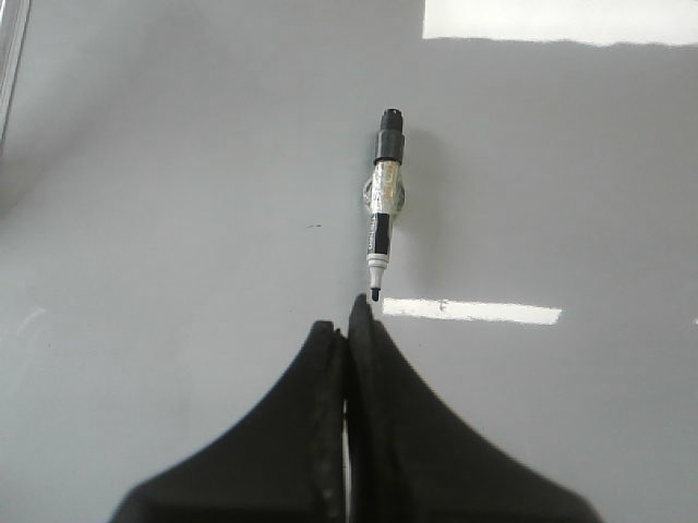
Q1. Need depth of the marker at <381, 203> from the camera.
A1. approx. 14.2 inches

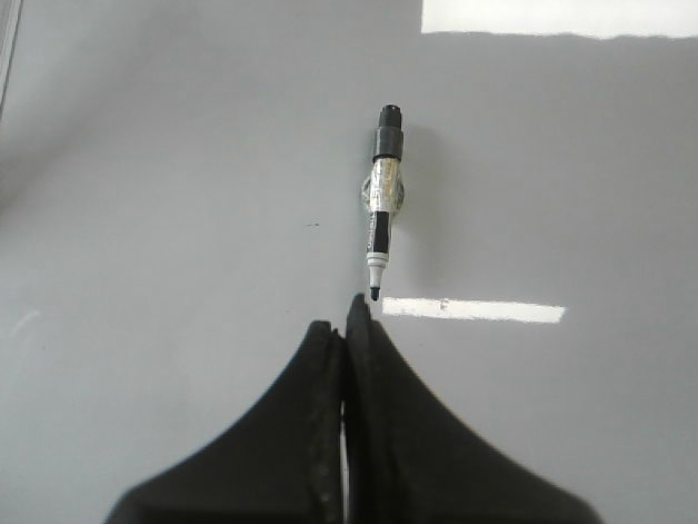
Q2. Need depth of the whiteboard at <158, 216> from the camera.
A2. approx. 15.2 inches

